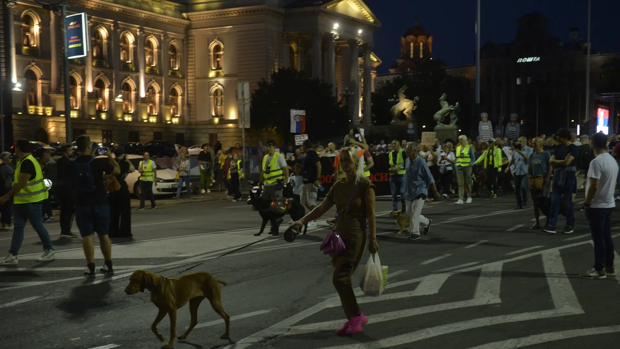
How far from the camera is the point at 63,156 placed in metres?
13.7

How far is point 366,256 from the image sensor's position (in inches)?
426

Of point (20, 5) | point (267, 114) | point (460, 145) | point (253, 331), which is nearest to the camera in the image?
point (253, 331)

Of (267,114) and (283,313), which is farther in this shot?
(267,114)

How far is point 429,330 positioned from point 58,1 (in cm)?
5376

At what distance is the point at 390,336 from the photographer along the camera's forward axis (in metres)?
6.37

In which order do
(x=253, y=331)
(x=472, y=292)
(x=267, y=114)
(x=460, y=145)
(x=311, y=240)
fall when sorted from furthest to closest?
1. (x=267, y=114)
2. (x=460, y=145)
3. (x=311, y=240)
4. (x=472, y=292)
5. (x=253, y=331)

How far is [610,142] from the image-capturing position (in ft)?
83.8

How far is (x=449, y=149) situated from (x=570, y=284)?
1476 centimetres

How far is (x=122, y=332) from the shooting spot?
663 cm

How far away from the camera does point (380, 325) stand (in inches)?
265

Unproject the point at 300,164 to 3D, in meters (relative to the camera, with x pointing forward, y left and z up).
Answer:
(16.11, 0.21, 0.22)

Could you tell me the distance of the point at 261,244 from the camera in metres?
12.5

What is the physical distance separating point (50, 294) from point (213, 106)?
61767 mm

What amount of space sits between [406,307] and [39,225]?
19.8 feet

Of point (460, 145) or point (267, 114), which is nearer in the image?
point (460, 145)

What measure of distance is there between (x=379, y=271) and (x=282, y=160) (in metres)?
8.68

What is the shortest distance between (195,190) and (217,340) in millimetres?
22920

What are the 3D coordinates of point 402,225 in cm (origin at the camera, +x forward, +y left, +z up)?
(1352, -175, -95)

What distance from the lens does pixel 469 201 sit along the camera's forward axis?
20719 mm

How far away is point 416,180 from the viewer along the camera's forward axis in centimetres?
1287

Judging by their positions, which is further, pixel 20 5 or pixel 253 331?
pixel 20 5

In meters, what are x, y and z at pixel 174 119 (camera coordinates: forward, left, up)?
(67.31, 12.72, 5.13)
